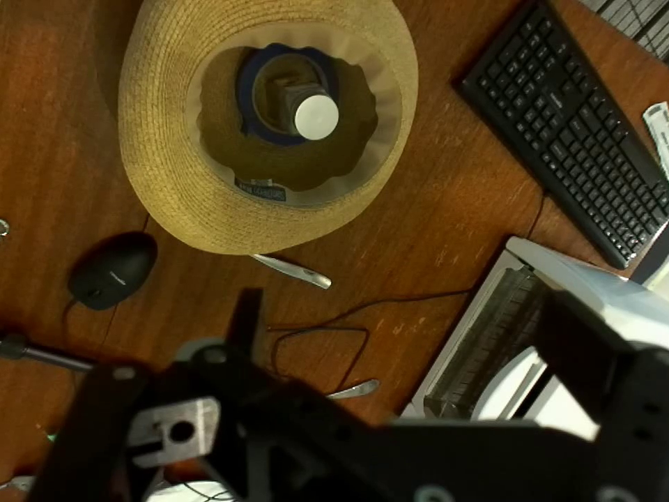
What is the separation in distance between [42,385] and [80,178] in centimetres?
27.8

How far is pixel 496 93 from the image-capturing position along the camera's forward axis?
61.9cm

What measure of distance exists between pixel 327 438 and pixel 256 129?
486 millimetres

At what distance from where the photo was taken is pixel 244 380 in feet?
0.346

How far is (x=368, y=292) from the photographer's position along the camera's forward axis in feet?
2.348

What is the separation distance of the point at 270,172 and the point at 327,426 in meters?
0.496

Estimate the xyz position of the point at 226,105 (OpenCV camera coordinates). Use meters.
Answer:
(-0.112, -0.151, 0.526)

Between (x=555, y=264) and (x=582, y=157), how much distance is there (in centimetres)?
16.7

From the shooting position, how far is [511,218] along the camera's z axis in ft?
2.434

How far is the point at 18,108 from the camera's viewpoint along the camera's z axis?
475mm

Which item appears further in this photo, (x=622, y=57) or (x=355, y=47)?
(x=622, y=57)

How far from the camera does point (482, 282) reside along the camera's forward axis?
0.781 meters

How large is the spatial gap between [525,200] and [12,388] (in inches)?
28.14

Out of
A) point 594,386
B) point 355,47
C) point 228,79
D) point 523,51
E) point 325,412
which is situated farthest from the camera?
point 523,51

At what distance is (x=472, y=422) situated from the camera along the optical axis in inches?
3.93

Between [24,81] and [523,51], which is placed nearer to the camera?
[24,81]

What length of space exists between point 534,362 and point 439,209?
22.5 centimetres

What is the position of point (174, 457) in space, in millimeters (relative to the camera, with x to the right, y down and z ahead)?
(-36, 46, 112)

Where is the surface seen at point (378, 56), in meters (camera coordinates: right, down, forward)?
(0.039, -0.178, 0.472)

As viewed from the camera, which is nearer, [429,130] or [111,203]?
[111,203]

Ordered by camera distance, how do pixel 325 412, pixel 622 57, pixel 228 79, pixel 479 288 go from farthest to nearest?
1. pixel 479 288
2. pixel 622 57
3. pixel 228 79
4. pixel 325 412

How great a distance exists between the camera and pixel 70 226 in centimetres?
53.9

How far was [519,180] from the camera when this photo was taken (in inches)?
28.18
